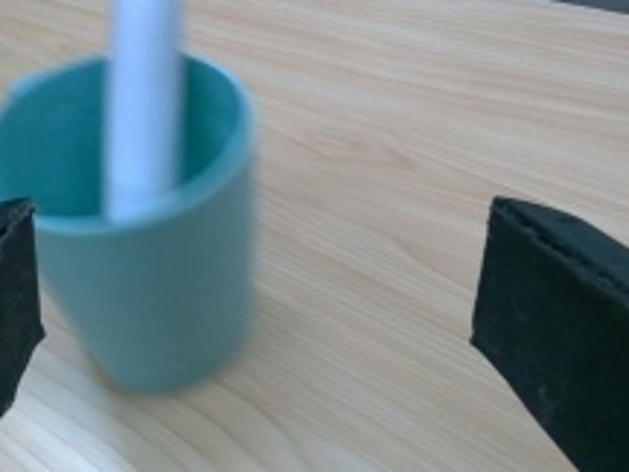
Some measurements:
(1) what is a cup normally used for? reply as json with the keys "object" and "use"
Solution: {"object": "cup", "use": "holding drinks"}
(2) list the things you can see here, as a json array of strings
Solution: ["teal cup", "white stick-like object", "wood-grain surface", "black gripper fingers"]
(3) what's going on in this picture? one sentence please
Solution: a blurry teal cup with a white stick-like object in it sits on a light wood-grain surface, with dark gripper fingers at the left and right edges.
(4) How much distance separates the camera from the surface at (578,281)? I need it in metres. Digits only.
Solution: 0.081
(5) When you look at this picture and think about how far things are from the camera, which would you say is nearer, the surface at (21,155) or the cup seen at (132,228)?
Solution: cup seen at (132,228)
